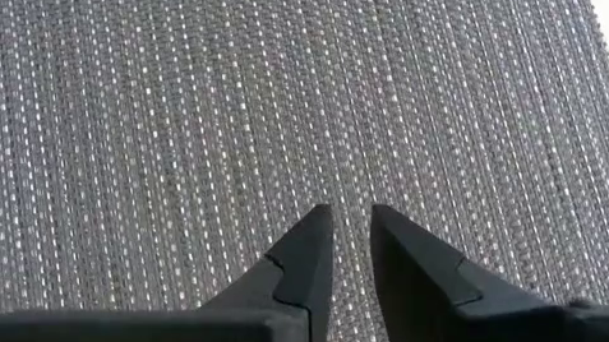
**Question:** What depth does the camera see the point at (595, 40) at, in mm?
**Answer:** 206 millimetres

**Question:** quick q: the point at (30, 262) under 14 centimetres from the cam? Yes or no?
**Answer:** no

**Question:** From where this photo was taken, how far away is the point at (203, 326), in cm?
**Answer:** 3.5 centimetres

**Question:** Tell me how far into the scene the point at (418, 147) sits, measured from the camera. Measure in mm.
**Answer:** 198 millimetres

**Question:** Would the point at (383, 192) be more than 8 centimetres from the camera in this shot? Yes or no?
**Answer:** yes

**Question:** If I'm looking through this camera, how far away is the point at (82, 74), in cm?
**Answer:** 19.8 centimetres

